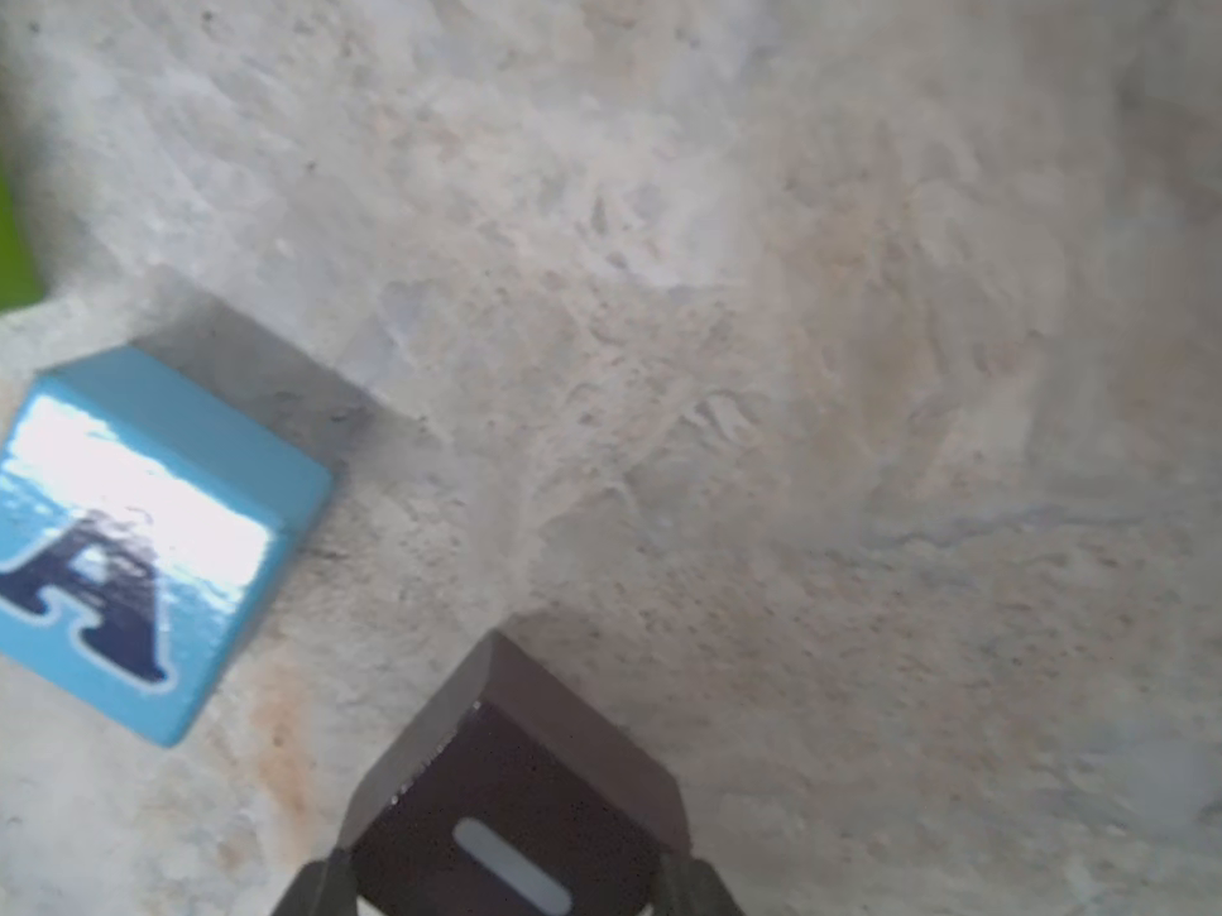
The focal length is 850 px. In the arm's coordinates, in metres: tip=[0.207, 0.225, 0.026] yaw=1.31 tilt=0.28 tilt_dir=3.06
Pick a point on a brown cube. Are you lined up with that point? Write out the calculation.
Brown cube: at (517, 814)
Going straight down, the gripper lands at: (510, 893)
Error right in the image ≈ 0.001 m
Error up in the image ≈ 0.012 m
Image right, in the arm's axes = (cos(yaw), sin(yaw)) = (cos(1.31), sin(1.31)) = (0.258, 0.966)
Image up, in the arm's axes = (-sin(yaw), cos(yaw)) = (-0.966, 0.258)
Move = error right · image right + error up · image up = 0.001 · (0.258, 0.966) + 0.012 · (-0.966, 0.258) = (-0.011, 0.004) m
Target = tip + move = (0.207, 0.225) + (-0.011, 0.004) = (0.196, 0.229) m
Distance to move = √((-0.011)² + 0.004²) = 0.012 m
Lined up (within 0.02 m)? 0.012 < 0.02, so yes
